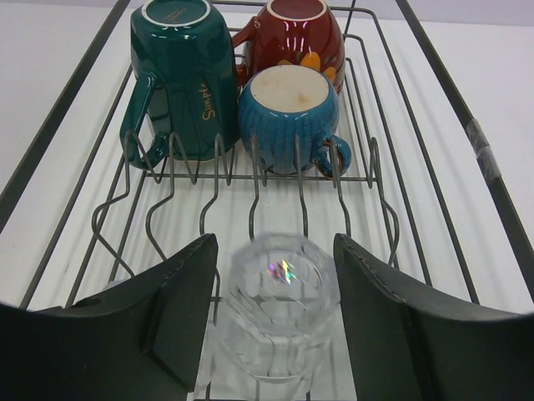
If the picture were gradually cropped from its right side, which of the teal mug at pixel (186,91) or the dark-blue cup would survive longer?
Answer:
the teal mug
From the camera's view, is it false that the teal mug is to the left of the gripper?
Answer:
no
